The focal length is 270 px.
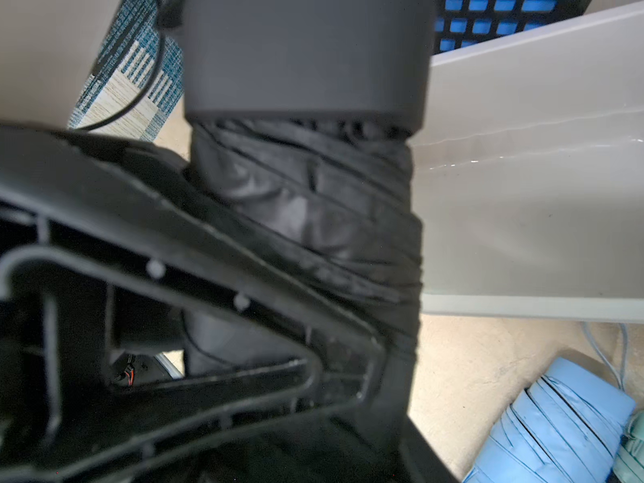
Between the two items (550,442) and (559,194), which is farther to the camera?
(559,194)

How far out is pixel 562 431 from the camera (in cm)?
25.5

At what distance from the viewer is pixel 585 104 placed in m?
0.319

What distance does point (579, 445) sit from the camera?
25.0cm

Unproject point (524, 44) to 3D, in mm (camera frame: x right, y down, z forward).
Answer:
(171, -157, 248)

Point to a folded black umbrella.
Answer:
(311, 209)

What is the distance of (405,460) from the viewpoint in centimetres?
6.3

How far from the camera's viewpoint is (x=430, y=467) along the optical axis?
0.062 meters

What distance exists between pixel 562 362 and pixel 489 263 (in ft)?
0.345

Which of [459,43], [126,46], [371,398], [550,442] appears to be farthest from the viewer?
[126,46]

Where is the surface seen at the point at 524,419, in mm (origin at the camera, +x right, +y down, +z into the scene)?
(182, 151, 266)

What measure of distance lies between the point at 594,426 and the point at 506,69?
0.301m

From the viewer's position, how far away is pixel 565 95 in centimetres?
30.6

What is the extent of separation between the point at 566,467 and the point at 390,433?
0.943ft

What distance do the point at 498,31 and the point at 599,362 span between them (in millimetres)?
318

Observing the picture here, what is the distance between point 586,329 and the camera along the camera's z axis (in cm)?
29.7

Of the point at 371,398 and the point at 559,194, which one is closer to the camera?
the point at 371,398

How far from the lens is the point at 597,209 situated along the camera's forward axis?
326 mm
